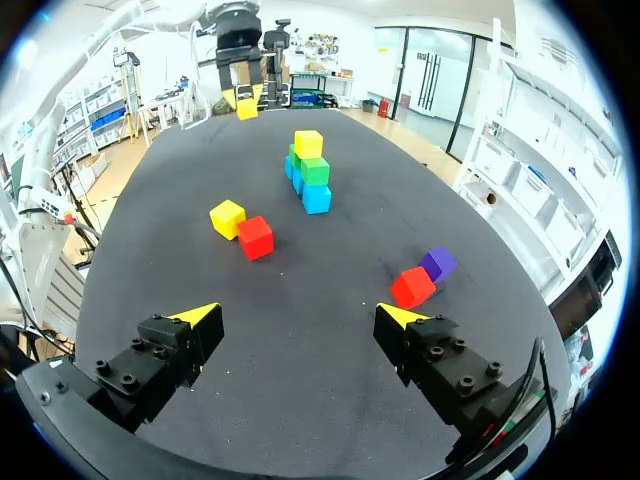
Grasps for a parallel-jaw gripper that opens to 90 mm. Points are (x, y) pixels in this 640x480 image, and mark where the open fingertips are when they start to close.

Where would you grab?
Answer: [[232, 251], [277, 234]]

